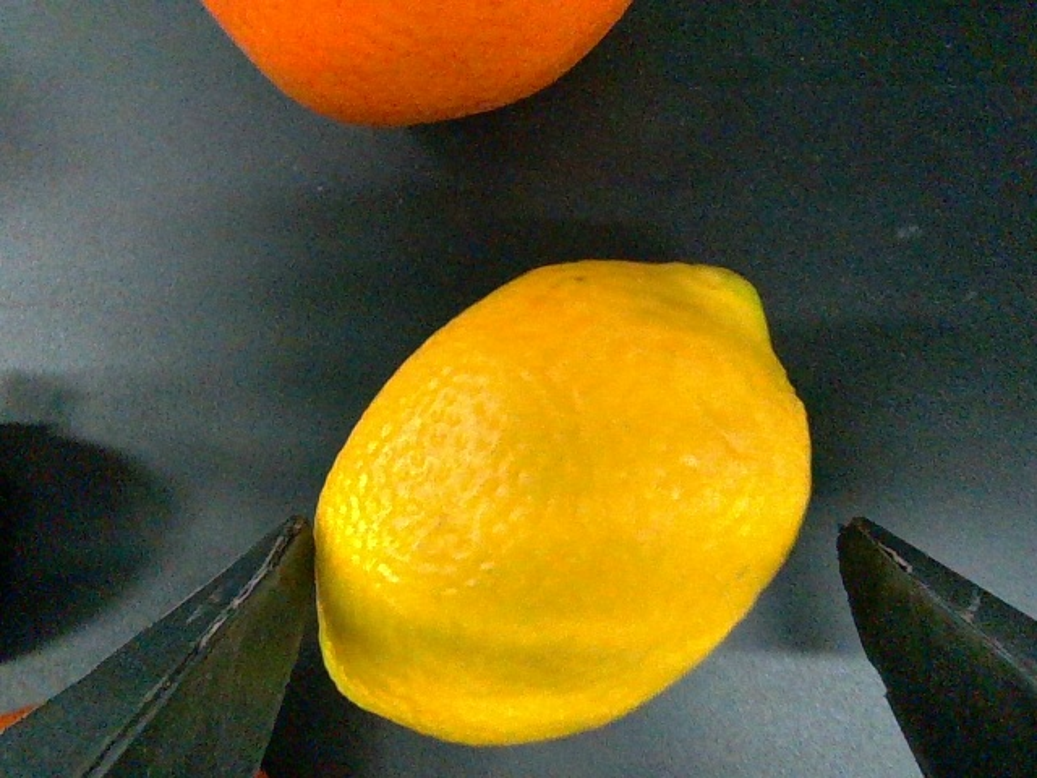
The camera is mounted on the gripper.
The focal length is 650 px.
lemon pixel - [567, 504]
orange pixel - [412, 49]
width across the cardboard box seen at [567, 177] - not in the image
